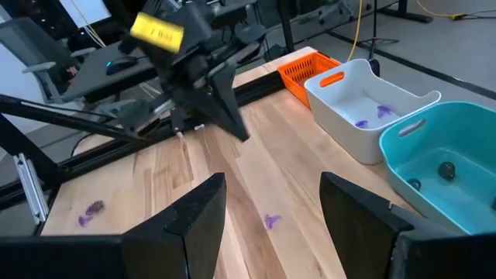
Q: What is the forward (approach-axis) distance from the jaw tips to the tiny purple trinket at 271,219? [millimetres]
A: 211 mm
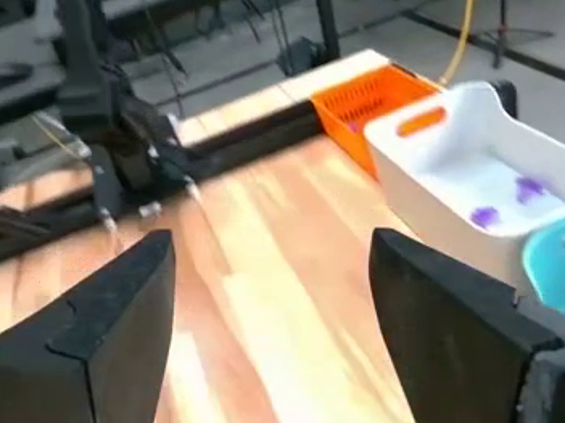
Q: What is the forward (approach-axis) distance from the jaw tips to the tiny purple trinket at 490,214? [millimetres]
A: 328 mm
